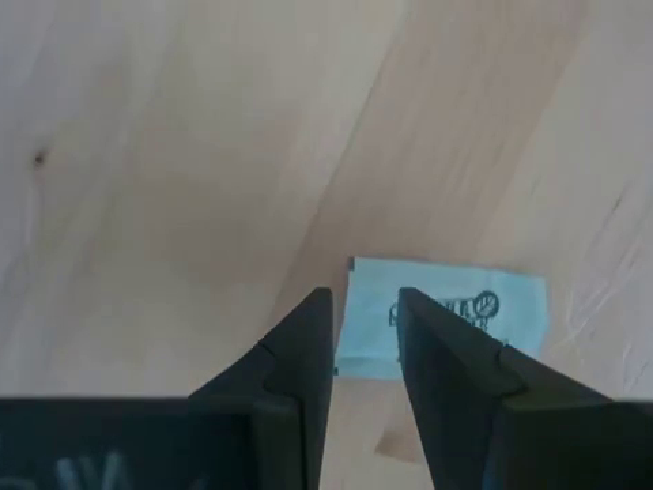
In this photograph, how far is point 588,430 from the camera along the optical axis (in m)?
0.04

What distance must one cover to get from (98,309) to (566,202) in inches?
5.18

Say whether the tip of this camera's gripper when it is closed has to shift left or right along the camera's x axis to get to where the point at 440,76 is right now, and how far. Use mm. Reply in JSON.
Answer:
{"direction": "right", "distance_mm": 21}

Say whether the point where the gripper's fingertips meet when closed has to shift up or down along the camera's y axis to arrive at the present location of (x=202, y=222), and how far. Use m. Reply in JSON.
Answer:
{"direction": "up", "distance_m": 0.024}

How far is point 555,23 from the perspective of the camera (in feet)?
0.39

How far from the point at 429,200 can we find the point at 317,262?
35 millimetres

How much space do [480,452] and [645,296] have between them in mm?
113

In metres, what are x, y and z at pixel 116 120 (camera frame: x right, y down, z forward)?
(-0.049, -0.029, 0.100)

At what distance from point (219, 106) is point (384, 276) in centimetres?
6.1

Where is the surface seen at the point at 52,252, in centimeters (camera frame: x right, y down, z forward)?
(-6.5, 0.2, 10.2)

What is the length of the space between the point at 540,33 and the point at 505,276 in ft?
0.22

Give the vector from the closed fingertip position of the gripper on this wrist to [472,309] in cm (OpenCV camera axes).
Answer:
(3.4, 0.0, 2.0)

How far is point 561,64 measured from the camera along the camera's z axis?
0.399 feet

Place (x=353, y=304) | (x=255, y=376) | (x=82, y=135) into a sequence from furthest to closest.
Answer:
1. (x=353, y=304)
2. (x=82, y=135)
3. (x=255, y=376)

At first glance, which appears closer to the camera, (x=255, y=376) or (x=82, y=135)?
(x=255, y=376)

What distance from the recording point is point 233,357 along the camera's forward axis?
4.59 inches

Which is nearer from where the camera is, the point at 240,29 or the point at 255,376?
the point at 255,376

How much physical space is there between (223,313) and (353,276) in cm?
3.5

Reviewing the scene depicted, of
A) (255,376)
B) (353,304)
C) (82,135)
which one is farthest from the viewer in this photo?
(353,304)

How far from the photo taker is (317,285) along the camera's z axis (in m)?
0.12

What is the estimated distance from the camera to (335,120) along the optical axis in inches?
4.38

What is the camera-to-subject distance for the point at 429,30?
0.368 ft

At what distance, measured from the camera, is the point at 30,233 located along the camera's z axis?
10.1 centimetres

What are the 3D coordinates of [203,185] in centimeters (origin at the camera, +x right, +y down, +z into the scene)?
(-3.0, -1.4, 10.7)

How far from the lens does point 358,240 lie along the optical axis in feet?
0.39

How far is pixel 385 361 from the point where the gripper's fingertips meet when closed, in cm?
2.3
